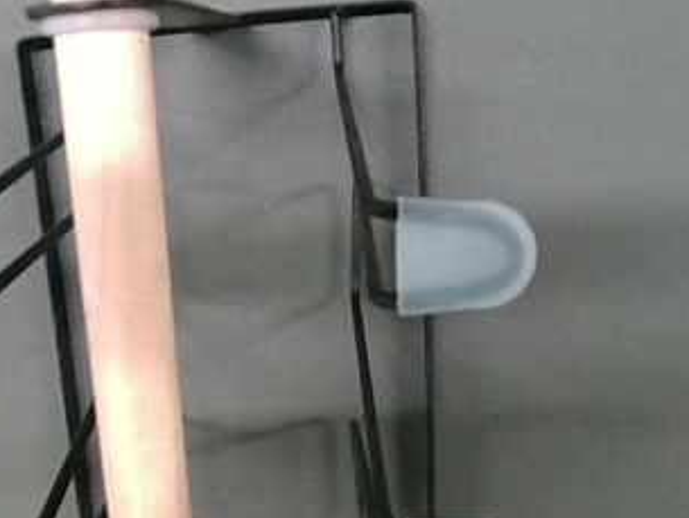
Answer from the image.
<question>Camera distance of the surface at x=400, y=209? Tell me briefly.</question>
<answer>Estimated at 156 mm.</answer>
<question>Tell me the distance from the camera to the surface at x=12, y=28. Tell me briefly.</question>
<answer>Its depth is about 286 mm.</answer>
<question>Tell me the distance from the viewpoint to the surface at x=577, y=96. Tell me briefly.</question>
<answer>About 299 mm.</answer>
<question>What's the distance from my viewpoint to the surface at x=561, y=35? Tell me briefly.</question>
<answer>About 294 mm.</answer>
